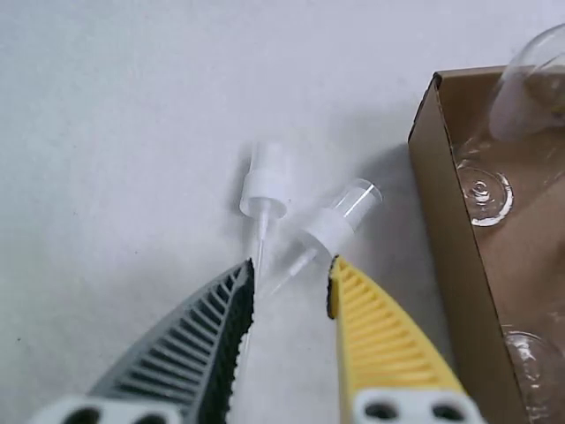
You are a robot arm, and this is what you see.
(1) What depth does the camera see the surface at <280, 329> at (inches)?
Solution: about 7.9 in
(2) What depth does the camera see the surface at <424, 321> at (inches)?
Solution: about 7.5 in
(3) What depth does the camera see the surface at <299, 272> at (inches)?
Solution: about 8.1 in
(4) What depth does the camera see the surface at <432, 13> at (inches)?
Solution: about 10.8 in
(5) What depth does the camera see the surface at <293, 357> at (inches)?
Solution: about 7.7 in
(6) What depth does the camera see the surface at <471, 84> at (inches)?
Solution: about 7.2 in
